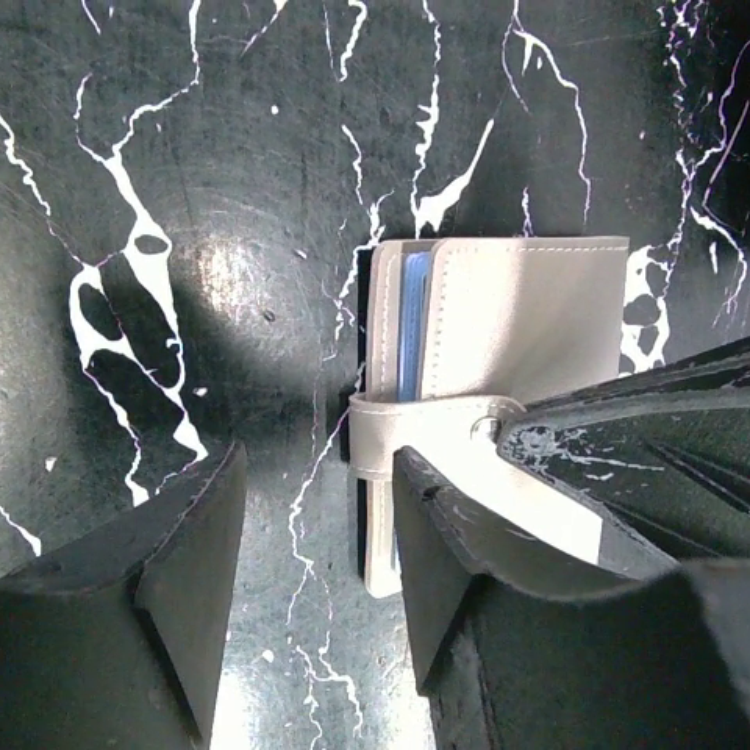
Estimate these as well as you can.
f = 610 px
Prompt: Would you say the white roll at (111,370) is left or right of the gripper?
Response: white roll not visible

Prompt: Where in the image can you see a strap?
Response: (371,438)

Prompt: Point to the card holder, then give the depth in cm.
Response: (525,321), 16.7 centimeters

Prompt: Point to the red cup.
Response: not found

